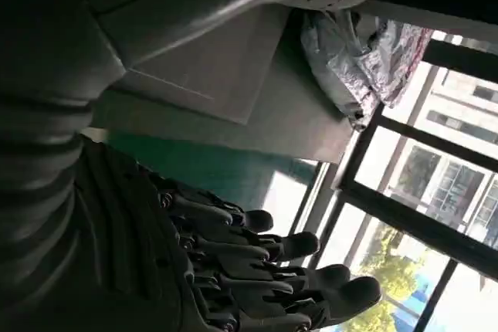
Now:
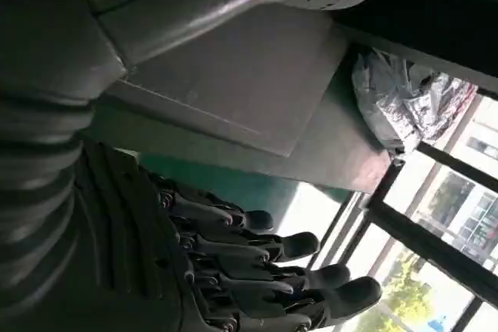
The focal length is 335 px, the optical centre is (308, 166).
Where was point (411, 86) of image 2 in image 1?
[359, 42]
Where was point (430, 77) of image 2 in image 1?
[377, 33]
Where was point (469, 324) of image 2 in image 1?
[446, 286]
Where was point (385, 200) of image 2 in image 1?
[356, 179]
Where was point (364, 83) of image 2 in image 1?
[312, 44]
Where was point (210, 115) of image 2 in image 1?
[156, 77]
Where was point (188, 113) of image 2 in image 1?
[131, 75]
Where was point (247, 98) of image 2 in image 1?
[193, 59]
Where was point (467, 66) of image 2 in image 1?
[403, 4]
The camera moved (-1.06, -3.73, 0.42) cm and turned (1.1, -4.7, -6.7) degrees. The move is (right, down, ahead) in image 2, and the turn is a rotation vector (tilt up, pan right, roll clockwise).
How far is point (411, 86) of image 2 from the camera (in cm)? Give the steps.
Match in image 1: (359, 42)
Lens distortion: small
Corrected for the turn = (359, 42) rotated by (-1.1, 4.7, 6.7) degrees = (401, 56)
Disparity in y = 56 - 86 = -30 px
Pixels from centre = 56 - 166 = -110 px
Depth = (focal length * move down - pixels from centre * move ahead) / disparity = (335 * (-3.73) - (-110) * 0.42) / (-30) = (-1249.55 - (-46.2)) / (-30) = -1203.35 / (-30) = 40.1 cm
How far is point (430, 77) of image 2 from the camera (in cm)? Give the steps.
Match in image 1: (377, 33)
Lens distortion: small
Corrected for the turn = (377, 33) rotated by (-1.1, 4.7, 6.7) degrees = (421, 48)
Disparity in y = 48 - 77 = -29 px
Pixels from centre = 48 - 166 = -118 px
Depth = (focal length * move down - pixels from centre * move ahead) / disparity = (335 * (-3.73) - (-118) * 0.42) / (-29) = (-1249.55 - (-49.56)) / (-29) = -1199.99 / (-29) = 41.4 cm
